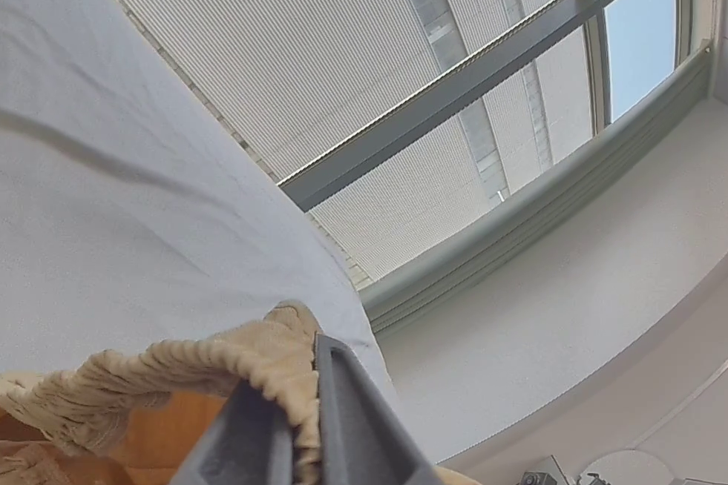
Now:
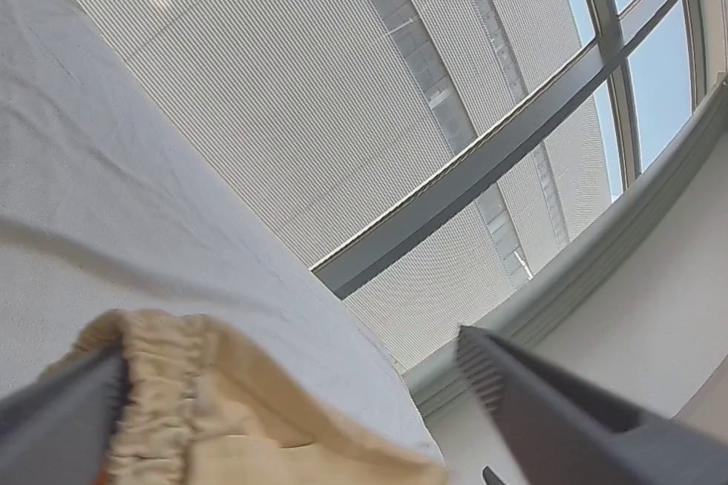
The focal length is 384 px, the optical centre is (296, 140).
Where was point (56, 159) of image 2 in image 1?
[44, 71]
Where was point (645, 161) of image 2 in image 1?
[616, 111]
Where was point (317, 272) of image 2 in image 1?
[295, 178]
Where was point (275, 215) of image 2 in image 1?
[249, 130]
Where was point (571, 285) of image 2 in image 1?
[531, 220]
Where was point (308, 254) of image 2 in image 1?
[279, 168]
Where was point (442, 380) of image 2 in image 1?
[401, 294]
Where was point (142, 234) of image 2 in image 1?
[112, 131]
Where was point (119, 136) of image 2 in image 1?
[99, 54]
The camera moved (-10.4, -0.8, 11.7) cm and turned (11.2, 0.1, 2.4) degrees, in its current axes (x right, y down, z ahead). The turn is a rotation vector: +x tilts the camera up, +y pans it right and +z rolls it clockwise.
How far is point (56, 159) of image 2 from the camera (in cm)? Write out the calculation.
In image 1: (44, 71)
Lens distortion: too large to triangulate
Depth by eye ≈ 39.9 cm
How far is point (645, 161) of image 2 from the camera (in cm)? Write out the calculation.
In image 1: (616, 111)
Lens distortion: too large to triangulate
Depth by eye ≈ 171.9 cm
